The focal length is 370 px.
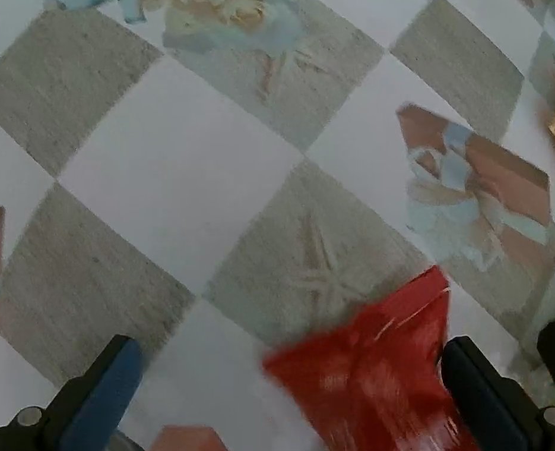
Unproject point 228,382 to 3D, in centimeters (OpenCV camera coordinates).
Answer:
(-1.7, 5.3, 11.6)

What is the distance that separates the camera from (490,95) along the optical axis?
14.5 cm

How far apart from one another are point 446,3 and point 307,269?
15.1 centimetres

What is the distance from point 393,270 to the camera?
0.129m

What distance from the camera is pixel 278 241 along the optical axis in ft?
0.405

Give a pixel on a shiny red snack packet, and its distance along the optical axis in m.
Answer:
[380,391], 0.106 m

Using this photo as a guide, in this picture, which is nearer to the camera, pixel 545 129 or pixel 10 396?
pixel 10 396

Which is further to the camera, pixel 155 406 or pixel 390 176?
pixel 390 176

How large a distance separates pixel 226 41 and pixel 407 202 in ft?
0.305

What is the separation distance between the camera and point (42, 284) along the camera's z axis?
109mm

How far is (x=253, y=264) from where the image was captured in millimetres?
121

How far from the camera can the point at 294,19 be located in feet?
0.433

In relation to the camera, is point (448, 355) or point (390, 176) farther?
point (390, 176)

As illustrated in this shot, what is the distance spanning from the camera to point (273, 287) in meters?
0.122

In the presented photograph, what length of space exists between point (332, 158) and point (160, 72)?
2.79 inches

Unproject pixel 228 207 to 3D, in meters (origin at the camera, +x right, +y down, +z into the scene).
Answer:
(-0.016, -0.006, 0.122)

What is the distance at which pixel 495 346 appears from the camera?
13.4cm
